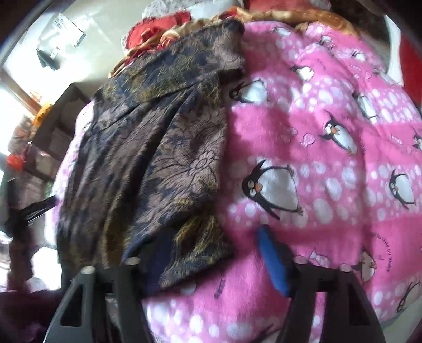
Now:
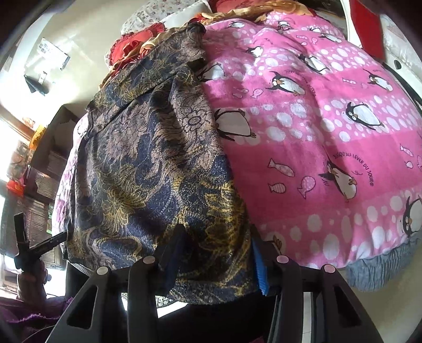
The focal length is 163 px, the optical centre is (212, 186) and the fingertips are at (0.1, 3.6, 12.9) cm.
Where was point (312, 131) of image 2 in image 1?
[357, 210]
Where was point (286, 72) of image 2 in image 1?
[342, 117]
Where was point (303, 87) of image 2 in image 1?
[356, 142]
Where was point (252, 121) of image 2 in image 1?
[301, 187]
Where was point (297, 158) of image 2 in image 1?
[338, 249]
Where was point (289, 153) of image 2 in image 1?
[332, 241]
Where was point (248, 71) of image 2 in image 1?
[296, 99]
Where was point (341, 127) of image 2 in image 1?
[381, 202]
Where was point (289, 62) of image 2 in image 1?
[345, 102]
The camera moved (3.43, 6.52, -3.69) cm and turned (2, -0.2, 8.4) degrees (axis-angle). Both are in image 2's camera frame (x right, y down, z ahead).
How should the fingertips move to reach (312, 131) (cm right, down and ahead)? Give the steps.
Match in image 1: (357, 210)
Lens distortion: too large to triangulate
Depth by eye ≈ 14.5 cm
Right of the camera ≈ 11.0 cm
Down from the camera ≈ -6.0 cm
From the fingertips = (right, down, depth) − fingertips = (11.0, -6.0, 14.5) − (0.1, 3.6, 12.9) = (10.9, -9.6, 1.6) cm
Between the fingers? no
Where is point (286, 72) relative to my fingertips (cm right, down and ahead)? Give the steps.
Match in image 1: (342, 117)
Lens distortion: too large to triangulate
Depth by eye ≈ 17.3 cm
Right of the camera ≈ 10.8 cm
Down from the camera ≈ -16.5 cm
From the fingertips = (right, down, depth) − fingertips = (10.8, -16.5, 17.3) − (0.1, 3.6, 12.9) = (10.7, -20.1, 4.4) cm
Between the fingers? no
